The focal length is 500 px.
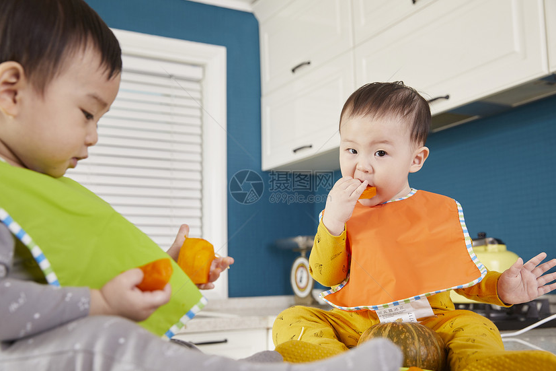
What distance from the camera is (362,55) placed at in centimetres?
210

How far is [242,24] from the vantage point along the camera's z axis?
2931 millimetres

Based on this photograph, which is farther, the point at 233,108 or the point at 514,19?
the point at 233,108

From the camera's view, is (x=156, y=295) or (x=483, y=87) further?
(x=483, y=87)

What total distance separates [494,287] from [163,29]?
2.32 m

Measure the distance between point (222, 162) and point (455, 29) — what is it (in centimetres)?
144

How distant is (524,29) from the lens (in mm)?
1476

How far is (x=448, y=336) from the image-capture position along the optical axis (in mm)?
783

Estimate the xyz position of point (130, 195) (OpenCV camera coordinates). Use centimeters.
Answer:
(-77, 5, 262)

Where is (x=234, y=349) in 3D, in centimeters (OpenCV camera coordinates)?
(-18, 67, 207)

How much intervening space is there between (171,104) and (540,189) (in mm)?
1869

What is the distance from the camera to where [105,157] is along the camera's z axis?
102 inches

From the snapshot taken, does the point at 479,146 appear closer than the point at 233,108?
Yes

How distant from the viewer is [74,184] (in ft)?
2.54

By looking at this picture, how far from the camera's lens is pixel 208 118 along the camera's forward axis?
9.20ft

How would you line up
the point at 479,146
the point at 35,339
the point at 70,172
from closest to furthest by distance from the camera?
1. the point at 35,339
2. the point at 479,146
3. the point at 70,172

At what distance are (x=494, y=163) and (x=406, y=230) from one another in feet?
3.95

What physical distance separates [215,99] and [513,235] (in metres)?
1.66

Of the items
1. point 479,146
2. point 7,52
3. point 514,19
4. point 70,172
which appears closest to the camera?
point 7,52

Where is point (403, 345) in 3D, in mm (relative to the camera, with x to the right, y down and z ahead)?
(168, 215, 672)

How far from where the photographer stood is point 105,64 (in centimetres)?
67

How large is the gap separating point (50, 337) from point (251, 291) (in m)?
2.33

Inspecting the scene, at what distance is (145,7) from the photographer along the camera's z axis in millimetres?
2699
